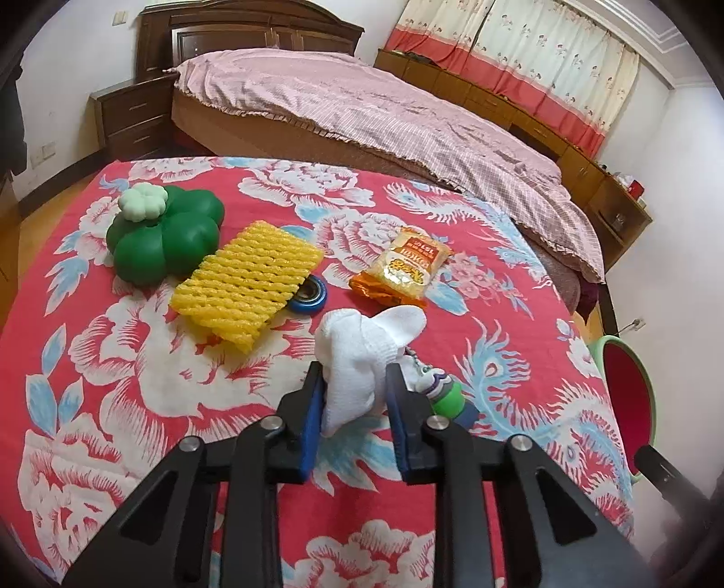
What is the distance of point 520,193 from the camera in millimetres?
595

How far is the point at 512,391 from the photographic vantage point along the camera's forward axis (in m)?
0.17

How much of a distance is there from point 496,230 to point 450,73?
9.725ft

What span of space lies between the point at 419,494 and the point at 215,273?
0.16 m

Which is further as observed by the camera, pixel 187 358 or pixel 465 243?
pixel 465 243

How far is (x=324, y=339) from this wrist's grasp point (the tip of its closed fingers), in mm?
28

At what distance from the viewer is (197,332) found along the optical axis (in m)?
0.14

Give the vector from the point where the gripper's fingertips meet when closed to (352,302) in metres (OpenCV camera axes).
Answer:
(-0.004, -0.033, 0.052)

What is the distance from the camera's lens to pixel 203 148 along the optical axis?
971 mm

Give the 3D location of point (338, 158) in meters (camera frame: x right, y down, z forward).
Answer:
(-0.056, -0.384, 0.689)

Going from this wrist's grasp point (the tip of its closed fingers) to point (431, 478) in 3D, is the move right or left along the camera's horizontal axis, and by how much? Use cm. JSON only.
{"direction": "right", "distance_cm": 2.2}

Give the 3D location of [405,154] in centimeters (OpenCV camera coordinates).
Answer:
(11.8, -37.0, 63.5)

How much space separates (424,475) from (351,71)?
6.790ft

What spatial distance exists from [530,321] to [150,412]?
29.8 cm

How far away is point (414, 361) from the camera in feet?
0.47

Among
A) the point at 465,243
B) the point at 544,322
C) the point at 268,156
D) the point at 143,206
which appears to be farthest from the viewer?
the point at 268,156

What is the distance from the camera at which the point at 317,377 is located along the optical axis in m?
0.11

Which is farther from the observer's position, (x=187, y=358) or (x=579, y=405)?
(x=579, y=405)

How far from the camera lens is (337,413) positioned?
4.07 inches

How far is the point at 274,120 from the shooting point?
0.71 m

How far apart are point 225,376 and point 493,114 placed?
306.9cm

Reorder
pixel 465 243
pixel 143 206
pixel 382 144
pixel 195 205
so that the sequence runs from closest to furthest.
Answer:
pixel 143 206, pixel 195 205, pixel 465 243, pixel 382 144

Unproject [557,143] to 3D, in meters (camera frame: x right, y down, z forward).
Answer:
(1.943, -1.528, 1.885)

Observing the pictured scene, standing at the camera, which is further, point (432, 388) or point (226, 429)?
point (432, 388)

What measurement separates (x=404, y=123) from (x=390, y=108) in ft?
1.06

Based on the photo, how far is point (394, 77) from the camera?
1668 millimetres

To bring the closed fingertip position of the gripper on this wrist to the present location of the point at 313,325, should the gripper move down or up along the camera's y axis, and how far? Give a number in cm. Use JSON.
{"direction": "up", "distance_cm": 1.9}
